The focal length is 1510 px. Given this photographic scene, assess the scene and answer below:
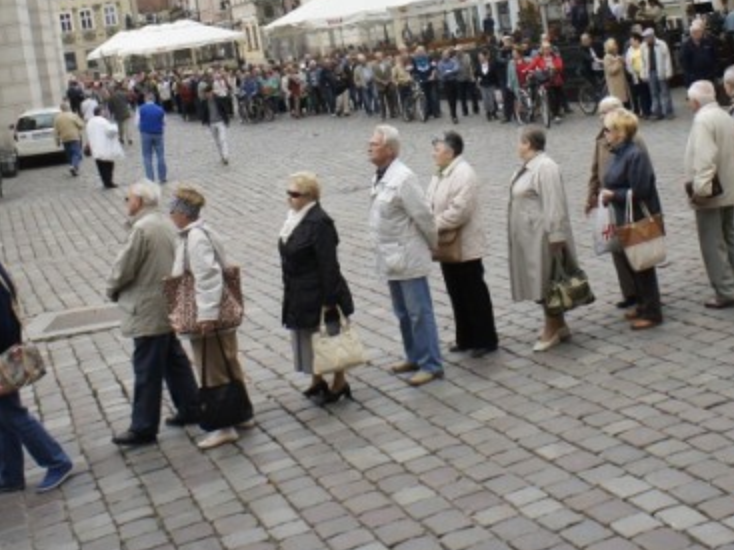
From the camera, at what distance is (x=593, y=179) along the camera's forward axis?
11.8 metres

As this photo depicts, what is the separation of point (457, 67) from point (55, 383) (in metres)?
23.1

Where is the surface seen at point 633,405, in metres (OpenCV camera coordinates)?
(1.66, 0.81, 9.33)

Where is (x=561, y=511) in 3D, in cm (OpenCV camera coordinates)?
(98, 119, 758)

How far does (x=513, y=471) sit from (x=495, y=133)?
71.2 feet

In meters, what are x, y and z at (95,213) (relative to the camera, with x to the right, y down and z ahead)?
(-4.52, -1.03, 25.45)

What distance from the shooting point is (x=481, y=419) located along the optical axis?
9.55m

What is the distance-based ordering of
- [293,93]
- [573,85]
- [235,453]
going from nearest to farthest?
[235,453] → [573,85] → [293,93]

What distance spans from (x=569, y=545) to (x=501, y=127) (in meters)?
24.3

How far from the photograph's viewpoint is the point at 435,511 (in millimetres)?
7895

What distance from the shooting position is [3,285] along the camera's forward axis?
30.0 ft

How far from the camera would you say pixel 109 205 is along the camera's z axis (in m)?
26.5

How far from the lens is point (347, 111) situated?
44178 millimetres

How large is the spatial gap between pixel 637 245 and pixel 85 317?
21.4 ft

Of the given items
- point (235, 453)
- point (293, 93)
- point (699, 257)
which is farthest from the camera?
point (293, 93)

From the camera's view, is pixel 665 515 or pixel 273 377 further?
pixel 273 377

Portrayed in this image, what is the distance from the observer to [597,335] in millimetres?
11356

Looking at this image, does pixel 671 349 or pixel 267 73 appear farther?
pixel 267 73

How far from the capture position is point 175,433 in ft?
34.2

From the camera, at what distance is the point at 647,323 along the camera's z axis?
11.3m

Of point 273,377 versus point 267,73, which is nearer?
point 273,377

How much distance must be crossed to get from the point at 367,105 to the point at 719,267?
3129cm

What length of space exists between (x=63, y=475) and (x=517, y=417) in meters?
2.85
